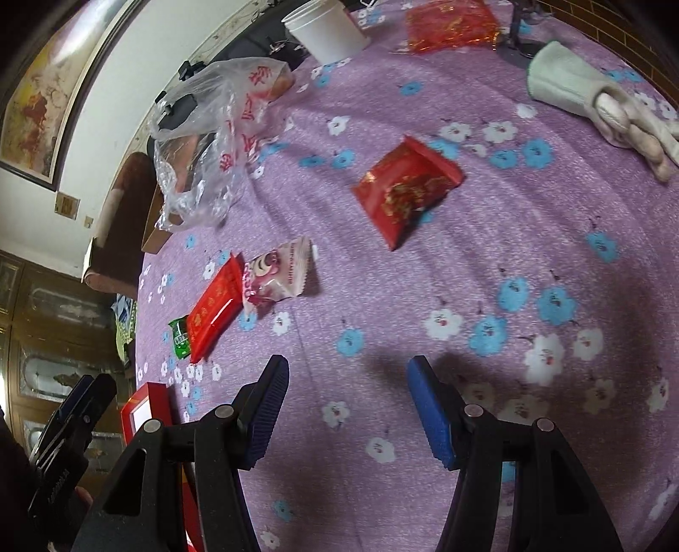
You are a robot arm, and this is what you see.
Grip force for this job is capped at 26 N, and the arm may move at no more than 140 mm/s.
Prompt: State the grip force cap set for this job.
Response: The grip force is capped at 26 N.

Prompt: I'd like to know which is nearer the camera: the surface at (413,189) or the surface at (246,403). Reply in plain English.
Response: Closer: the surface at (246,403)

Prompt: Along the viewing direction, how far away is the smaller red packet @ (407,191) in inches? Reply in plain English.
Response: Its depth is about 5.5 inches.

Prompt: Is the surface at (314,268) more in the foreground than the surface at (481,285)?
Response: no

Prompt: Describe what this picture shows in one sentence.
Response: Two black gripper fingers with blue inner pads reach over a purple floral tablecloth scattered with small wrapped packets, a plastic bag, a white container and a pale glove.

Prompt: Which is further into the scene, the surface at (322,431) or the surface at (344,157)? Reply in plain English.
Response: The surface at (344,157) is further away.

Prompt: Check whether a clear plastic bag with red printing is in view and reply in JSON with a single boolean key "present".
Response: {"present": true}

